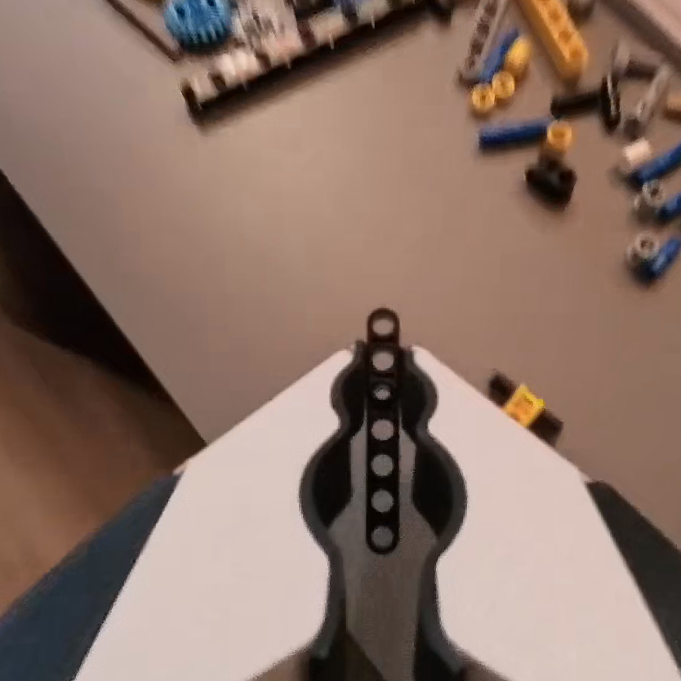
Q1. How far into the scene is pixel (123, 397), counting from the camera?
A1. Approx. 24.0 centimeters.

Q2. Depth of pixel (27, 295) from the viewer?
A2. Approx. 26.2 centimeters.

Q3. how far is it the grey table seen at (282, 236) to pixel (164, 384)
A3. Approx. 5.7 centimeters.

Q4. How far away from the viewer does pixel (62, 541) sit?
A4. Approx. 20.9 centimeters.

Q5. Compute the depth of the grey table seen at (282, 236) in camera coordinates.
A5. Approx. 20.8 centimeters.

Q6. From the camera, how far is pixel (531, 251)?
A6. Approx. 20.2 centimeters.

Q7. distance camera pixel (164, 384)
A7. Approx. 19.3 centimeters.

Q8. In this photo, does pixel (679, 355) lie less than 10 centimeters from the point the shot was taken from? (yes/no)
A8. No.

